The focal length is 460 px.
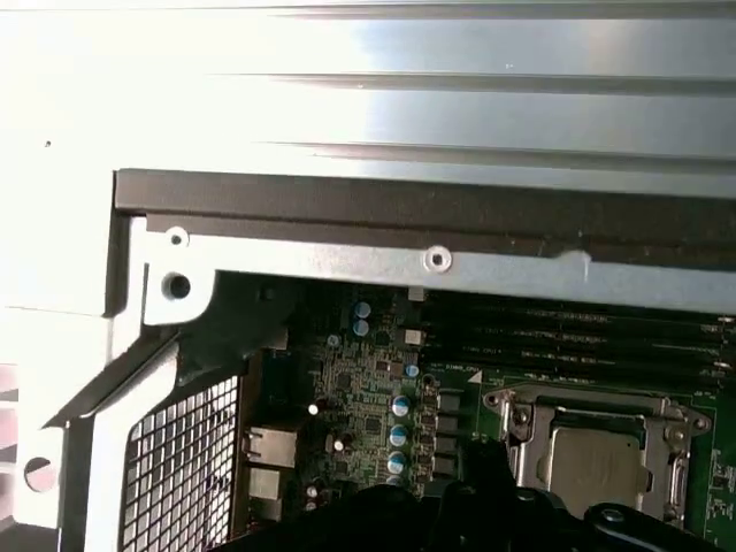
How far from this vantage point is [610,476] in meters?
0.207

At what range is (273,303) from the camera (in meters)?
0.159

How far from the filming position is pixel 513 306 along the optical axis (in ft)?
0.719

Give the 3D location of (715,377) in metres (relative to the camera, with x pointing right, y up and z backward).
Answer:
(0.159, -0.042, -0.204)

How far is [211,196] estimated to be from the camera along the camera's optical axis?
0.279ft

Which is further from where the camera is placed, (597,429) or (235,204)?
(597,429)

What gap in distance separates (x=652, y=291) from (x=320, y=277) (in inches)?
2.23

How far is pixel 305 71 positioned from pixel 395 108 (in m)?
0.050

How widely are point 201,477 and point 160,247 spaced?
12.2 cm

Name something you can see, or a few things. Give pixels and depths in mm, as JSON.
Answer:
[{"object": "cpu cover", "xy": [587, 403], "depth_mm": 214}]

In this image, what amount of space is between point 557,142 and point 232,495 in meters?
0.226

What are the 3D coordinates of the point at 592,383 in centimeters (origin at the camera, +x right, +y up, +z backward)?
(10.8, -4.7, -21.5)

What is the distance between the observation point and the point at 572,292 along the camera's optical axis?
7.7 cm

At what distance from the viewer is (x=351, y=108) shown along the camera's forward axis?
23.6cm

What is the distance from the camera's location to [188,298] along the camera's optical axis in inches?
3.50

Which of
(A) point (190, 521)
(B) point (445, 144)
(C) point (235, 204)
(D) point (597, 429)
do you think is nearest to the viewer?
(C) point (235, 204)

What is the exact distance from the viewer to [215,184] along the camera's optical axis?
8.5 cm

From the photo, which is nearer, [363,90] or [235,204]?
[235,204]
